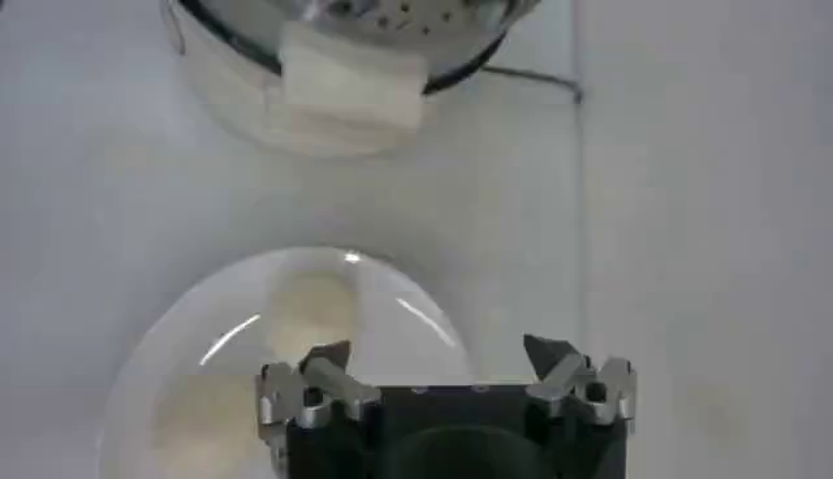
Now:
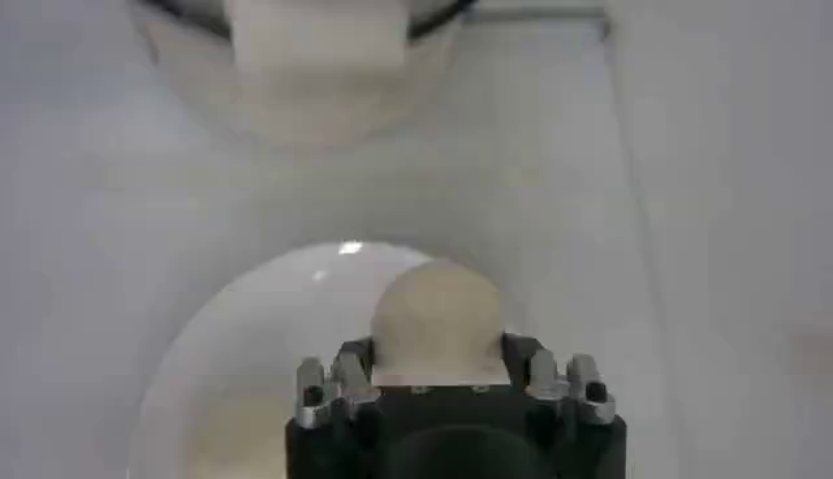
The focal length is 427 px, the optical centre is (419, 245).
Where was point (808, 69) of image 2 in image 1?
[716, 174]
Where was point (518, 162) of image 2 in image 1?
[485, 200]
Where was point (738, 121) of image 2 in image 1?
[664, 201]
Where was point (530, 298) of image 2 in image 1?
[477, 320]
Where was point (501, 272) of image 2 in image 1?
[456, 294]
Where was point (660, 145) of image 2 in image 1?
[604, 206]
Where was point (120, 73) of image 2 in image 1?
[140, 57]
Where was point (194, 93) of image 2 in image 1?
[212, 92]
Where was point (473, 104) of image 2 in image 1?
[454, 143]
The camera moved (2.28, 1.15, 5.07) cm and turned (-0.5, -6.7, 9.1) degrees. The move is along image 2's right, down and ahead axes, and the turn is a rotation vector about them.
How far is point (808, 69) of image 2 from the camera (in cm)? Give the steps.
Match in image 1: (716, 174)
Lens distortion: small
Corrected for the turn = (716, 174) rotated by (0.5, 6.7, -9.1) degrees = (780, 109)
Parallax in y = 109 - 69 = 40 px
Pixels from centre = 109 - 245 = -136 px
Depth = (focal length · move down - pixels from centre · move ahead) / parallax = (427 · 1.15 - (-136) · 5.07) / 40 = (491.05 - (-689.52)) / 40 = 1180.57 / 40 = 29.5 cm
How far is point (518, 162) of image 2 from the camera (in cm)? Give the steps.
Match in image 1: (485, 200)
Lens distortion: small
Corrected for the turn = (485, 200) rotated by (0.5, 6.7, -9.1) degrees = (529, 181)
Parallax in y = 181 - 162 = 19 px
Pixels from centre = 181 - 245 = -64 px
Depth = (focal length · move down - pixels from centre · move ahead) / parallax = (427 · 1.15 - (-64) · 5.07) / 19 = (491.05 - (-324.48)) / 19 = 815.53 / 19 = 42.9 cm
